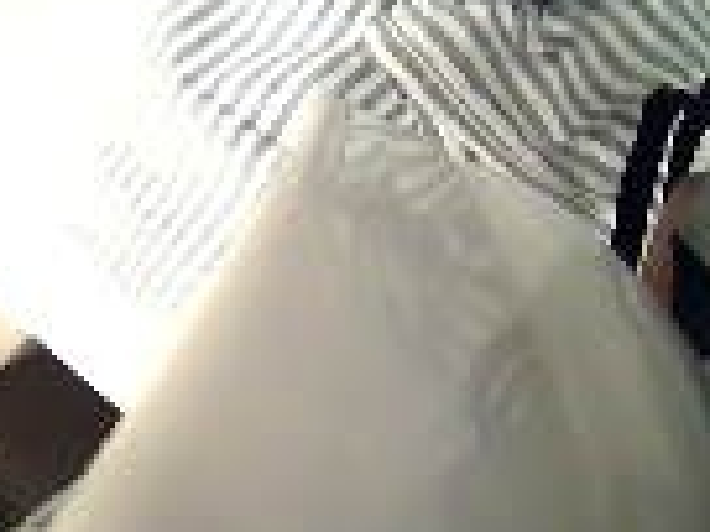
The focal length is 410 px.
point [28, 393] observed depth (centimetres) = 117.2
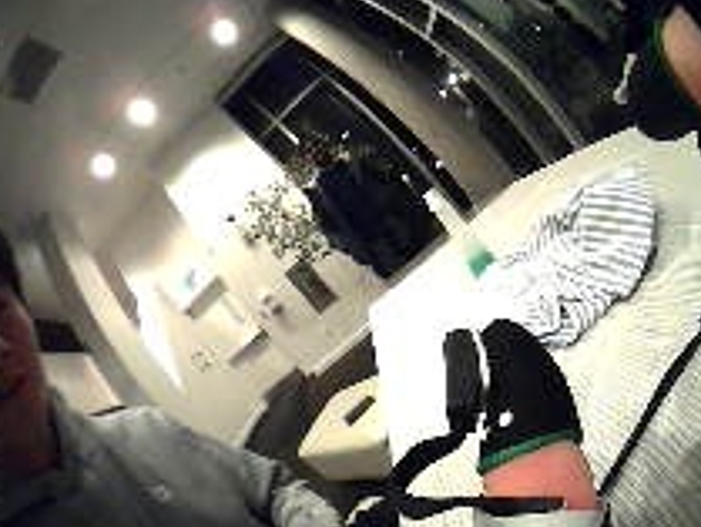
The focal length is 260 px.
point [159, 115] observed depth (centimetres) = 301.5
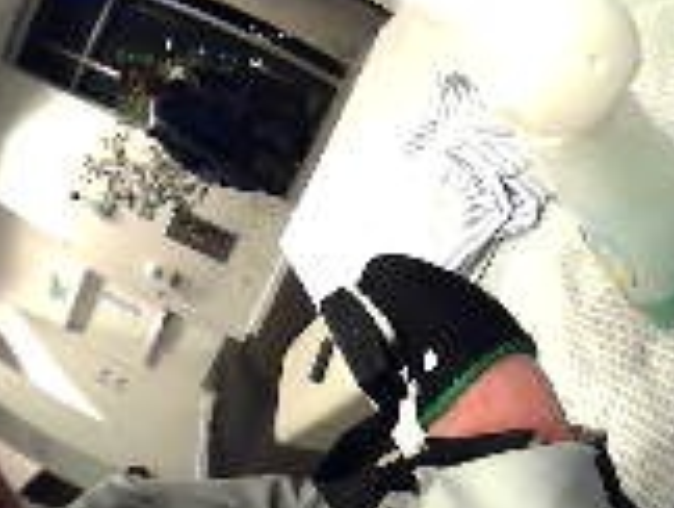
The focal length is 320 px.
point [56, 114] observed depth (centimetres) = 239.2
